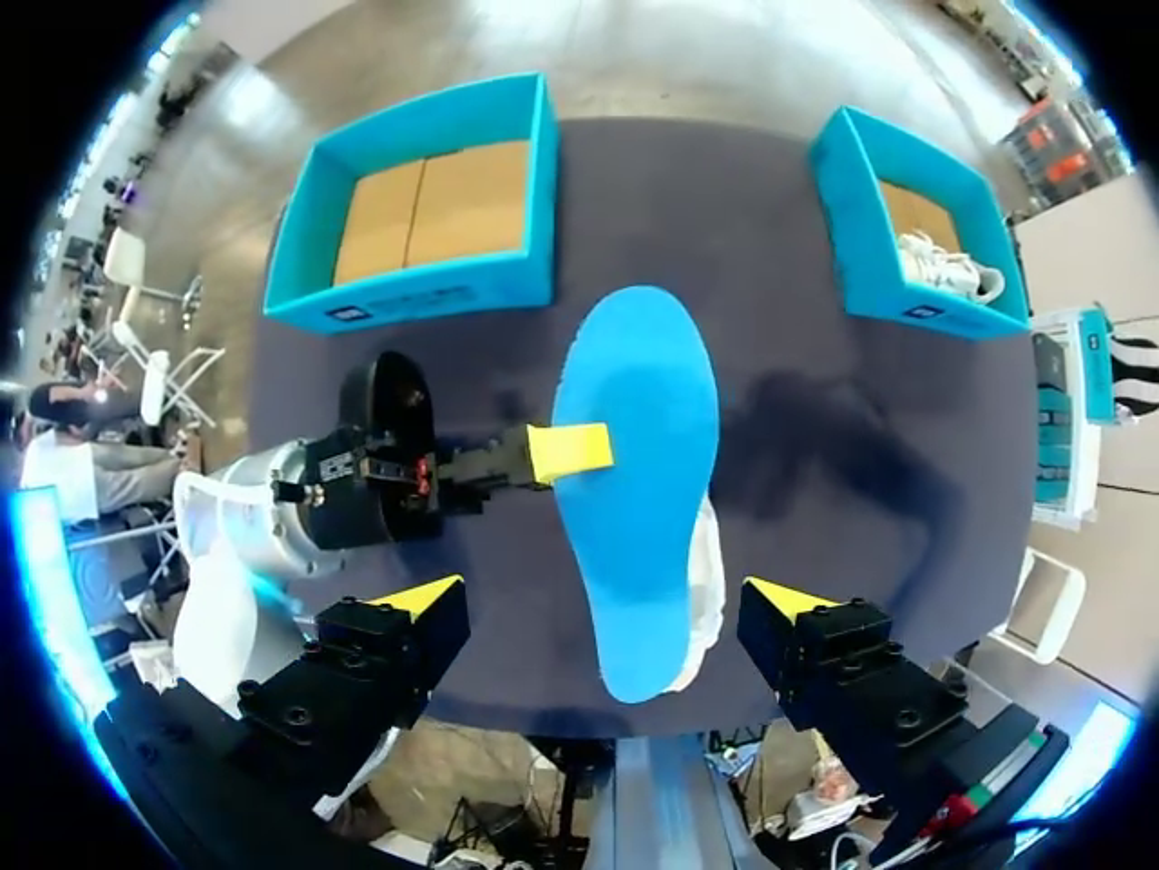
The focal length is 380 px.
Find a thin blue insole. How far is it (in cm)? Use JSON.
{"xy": [638, 370], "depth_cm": 19.9}
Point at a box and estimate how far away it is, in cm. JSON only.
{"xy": [846, 180], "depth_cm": 34.8}
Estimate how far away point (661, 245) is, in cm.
44.5
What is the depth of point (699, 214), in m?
0.441
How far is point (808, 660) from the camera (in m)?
0.068
